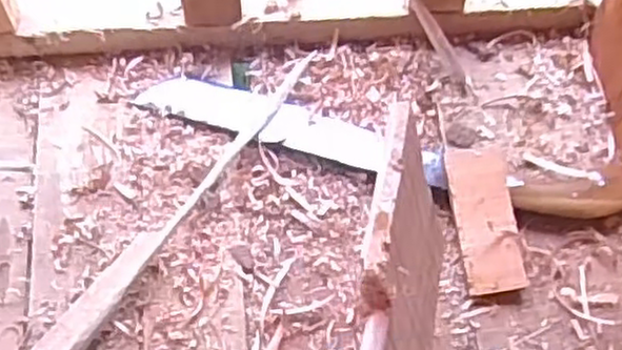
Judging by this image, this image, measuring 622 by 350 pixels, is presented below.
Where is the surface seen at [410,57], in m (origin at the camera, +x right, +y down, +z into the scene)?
(0.093, -0.109, 0.722)

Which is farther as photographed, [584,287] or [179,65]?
[179,65]

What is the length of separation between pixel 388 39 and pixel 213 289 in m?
0.290

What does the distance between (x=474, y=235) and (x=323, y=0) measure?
0.260 meters

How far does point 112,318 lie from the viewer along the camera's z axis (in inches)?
23.72

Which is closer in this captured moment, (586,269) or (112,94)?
(586,269)

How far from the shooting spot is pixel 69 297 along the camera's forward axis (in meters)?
0.610

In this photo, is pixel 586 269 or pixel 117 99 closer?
pixel 586 269

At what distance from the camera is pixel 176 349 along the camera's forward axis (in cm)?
59.8

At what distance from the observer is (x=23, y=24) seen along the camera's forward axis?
68.4 centimetres

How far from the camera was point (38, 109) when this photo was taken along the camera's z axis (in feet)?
2.265

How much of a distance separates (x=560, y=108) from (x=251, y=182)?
0.289m

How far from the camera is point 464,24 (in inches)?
28.24

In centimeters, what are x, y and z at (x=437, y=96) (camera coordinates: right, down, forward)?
(11.5, -7.2, 71.0)

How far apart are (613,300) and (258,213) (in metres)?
0.298

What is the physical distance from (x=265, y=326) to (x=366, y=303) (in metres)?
0.294

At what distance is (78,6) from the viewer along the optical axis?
70.1 cm

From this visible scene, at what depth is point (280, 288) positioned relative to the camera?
0.620m

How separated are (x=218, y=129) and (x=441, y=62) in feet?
0.707

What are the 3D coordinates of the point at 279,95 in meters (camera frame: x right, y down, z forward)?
(-0.029, -0.072, 0.695)

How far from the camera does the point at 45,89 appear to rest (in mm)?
699
